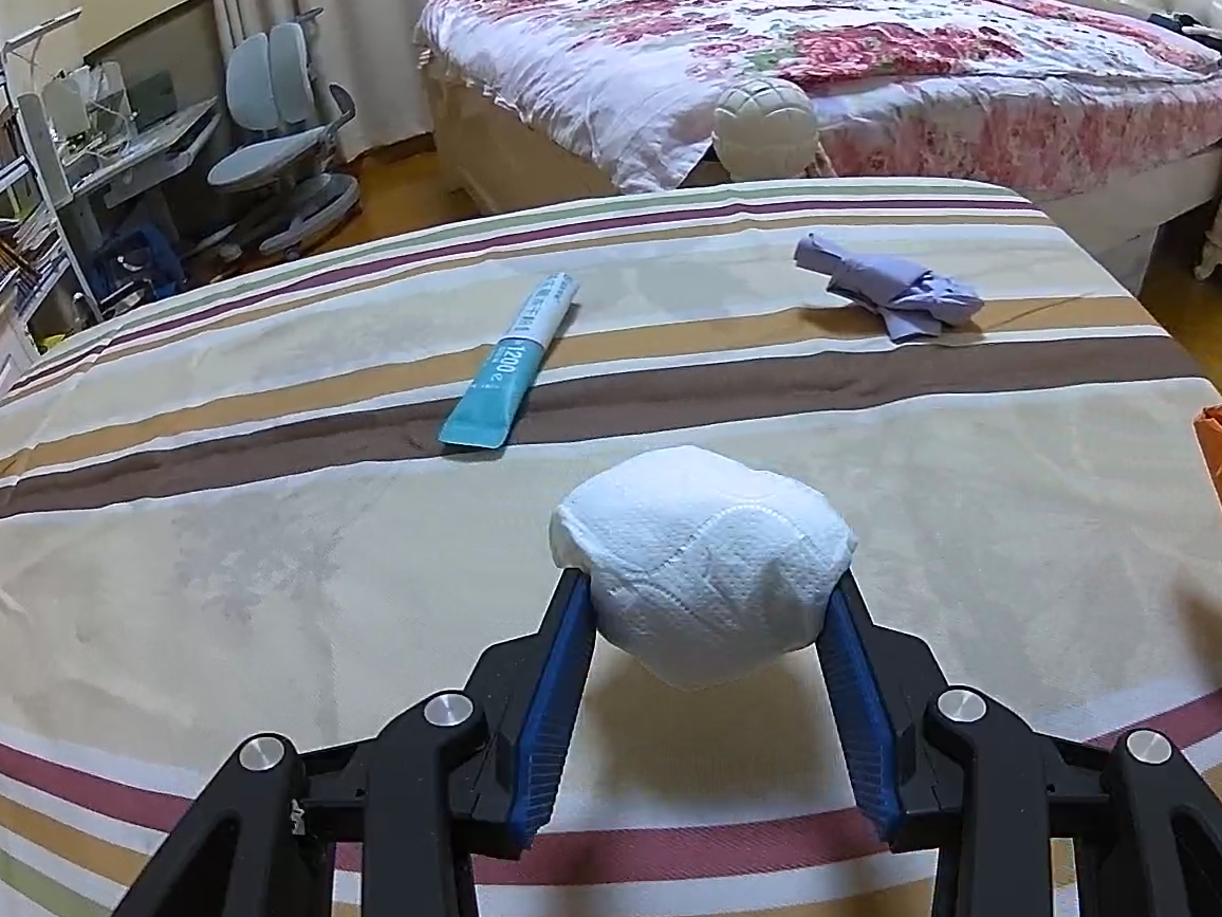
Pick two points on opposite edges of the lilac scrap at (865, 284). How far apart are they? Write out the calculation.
Real size: about 6.8 cm
Endpoints: (795, 253), (957, 325)
Size in pixels = sqrt((957 - 795)^2 + (325 - 253)^2) = 177 px
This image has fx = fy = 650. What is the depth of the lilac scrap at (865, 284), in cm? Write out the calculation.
Distance from the camera = focal length * real size / size in pixels = 650 * 6.8 / 177 = 25.0 cm
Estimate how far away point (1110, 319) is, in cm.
24.7
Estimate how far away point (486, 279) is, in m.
0.290
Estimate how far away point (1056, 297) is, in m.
0.260
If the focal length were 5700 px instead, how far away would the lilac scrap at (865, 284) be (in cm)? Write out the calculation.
Distance from the camera = focal length * real size / size in pixels = 5700 * 6.8 / 177 = 219.0 cm
